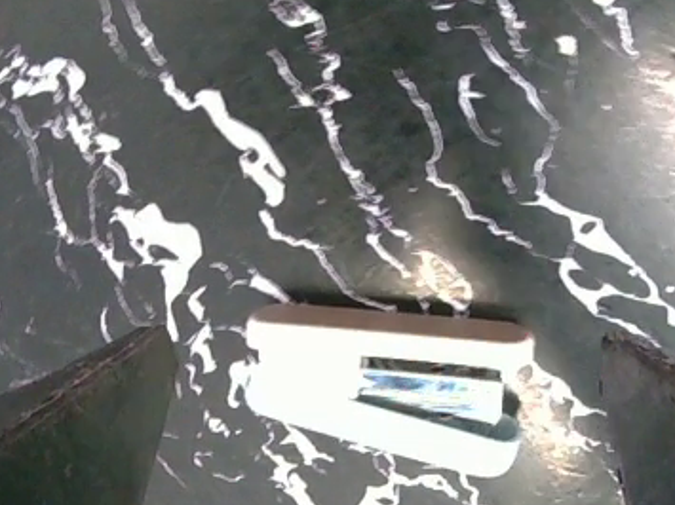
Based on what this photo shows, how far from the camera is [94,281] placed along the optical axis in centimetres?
31.8

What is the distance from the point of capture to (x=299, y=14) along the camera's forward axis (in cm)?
27.7

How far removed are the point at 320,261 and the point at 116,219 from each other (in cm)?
8.7

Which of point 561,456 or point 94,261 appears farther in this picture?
point 94,261

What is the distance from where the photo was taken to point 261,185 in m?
0.293

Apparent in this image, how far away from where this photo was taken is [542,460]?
28.8 centimetres

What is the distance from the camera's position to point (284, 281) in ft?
0.980

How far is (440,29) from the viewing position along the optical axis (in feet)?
0.874

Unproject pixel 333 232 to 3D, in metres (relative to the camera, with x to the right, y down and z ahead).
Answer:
(-0.001, -0.008, 0.290)

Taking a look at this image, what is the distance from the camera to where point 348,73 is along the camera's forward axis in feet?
0.909

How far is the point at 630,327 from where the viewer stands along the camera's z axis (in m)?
0.271

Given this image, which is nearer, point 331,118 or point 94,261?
point 331,118

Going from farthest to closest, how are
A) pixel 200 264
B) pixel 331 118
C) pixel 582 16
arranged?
1. pixel 200 264
2. pixel 331 118
3. pixel 582 16

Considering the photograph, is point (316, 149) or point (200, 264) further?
point (200, 264)

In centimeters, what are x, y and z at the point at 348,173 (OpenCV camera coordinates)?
(0.5, -3.0, 28.4)

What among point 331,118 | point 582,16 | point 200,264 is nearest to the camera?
point 582,16

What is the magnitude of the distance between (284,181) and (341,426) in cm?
9.6

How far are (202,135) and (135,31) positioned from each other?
0.157 feet

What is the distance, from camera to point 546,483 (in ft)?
0.949

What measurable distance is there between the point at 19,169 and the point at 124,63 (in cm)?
6.5

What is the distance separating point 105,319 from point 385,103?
150 mm

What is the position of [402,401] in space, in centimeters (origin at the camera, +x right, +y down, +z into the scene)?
(2.4, 5.5, 27.2)

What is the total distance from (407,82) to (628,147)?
8.3 cm
